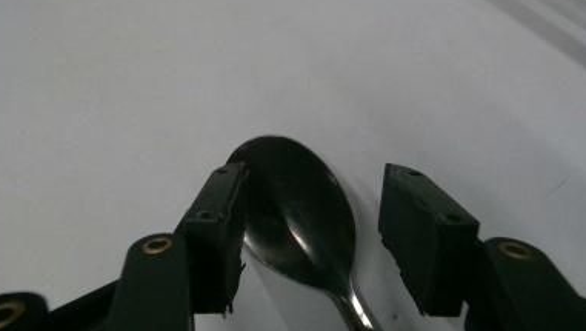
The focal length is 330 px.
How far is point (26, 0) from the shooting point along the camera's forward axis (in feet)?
0.58

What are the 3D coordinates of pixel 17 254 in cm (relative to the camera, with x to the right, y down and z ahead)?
(-9.8, 3.2, 11.4)

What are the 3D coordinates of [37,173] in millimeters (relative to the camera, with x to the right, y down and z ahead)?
(-102, 3, 128)

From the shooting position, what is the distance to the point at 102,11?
0.545ft

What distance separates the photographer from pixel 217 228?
2.56 inches

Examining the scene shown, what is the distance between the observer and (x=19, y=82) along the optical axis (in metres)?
0.15

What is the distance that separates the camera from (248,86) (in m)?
0.14

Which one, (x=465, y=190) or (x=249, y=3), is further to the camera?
(x=249, y=3)

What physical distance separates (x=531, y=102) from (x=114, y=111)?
16.1cm

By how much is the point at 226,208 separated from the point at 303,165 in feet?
0.11

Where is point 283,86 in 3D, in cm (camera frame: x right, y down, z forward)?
(-0.4, -3.2, 13.4)

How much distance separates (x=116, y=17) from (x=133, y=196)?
100 mm

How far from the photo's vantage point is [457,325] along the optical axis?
92mm

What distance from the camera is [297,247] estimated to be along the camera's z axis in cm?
8.6

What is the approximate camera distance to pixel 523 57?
0.13m

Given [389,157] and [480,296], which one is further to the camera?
[389,157]

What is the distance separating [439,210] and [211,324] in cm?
7.3

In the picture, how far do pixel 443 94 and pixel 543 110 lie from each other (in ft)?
0.11

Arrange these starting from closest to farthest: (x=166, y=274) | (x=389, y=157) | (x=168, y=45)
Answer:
1. (x=166, y=274)
2. (x=389, y=157)
3. (x=168, y=45)

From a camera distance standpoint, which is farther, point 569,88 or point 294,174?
point 569,88

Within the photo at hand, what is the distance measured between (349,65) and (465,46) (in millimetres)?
46

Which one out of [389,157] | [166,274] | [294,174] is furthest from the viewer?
[389,157]

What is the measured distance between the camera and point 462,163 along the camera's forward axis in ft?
0.37
